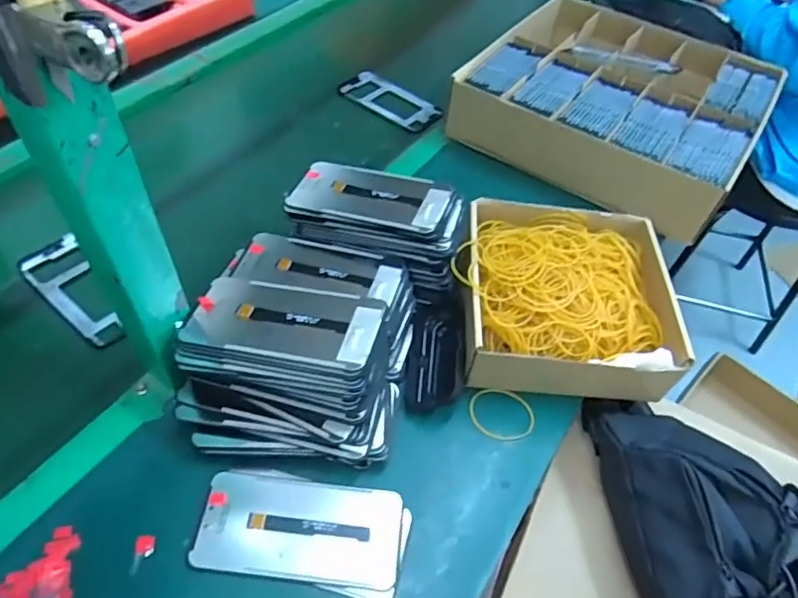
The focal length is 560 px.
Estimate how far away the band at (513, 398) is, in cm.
51.7
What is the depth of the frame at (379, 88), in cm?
84.4
